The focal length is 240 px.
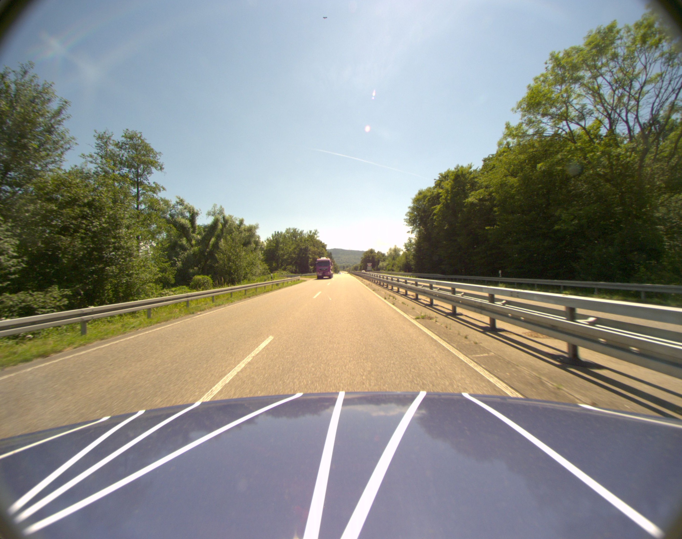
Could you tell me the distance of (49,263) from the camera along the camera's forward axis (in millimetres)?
8561

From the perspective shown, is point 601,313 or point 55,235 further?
point 55,235

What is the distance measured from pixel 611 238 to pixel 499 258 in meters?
10.4

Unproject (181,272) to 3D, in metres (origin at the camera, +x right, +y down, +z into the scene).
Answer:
(-29.81, 0.13, 44.49)

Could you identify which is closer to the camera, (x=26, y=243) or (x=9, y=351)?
(x=9, y=351)

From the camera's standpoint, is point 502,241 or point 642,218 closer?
point 642,218

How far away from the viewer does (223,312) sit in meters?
10.2

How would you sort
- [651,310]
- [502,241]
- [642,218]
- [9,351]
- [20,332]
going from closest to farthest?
[20,332] < [9,351] < [651,310] < [642,218] < [502,241]

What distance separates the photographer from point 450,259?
3610 cm

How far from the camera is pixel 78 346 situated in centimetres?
554

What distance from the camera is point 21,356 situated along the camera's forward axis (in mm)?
4867

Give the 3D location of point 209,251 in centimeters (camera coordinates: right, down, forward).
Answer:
(-2635, -400, 4752)

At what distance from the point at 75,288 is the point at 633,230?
30.4 m

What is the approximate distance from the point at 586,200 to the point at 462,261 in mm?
16986

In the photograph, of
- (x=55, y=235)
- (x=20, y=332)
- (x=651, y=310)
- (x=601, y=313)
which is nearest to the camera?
(x=20, y=332)

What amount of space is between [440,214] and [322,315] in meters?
27.0

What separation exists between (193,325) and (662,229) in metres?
29.7

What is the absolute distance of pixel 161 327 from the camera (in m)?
7.67

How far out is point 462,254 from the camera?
32282 millimetres

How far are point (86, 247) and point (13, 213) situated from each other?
1.77 meters

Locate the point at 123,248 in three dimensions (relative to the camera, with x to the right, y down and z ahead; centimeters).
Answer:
(-931, -98, 1017)

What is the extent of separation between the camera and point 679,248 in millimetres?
14531

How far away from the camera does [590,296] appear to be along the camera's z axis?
516 inches
